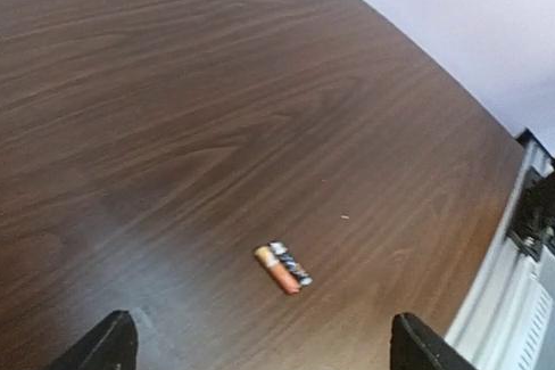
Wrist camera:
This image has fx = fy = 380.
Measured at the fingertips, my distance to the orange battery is 7.9 inches.
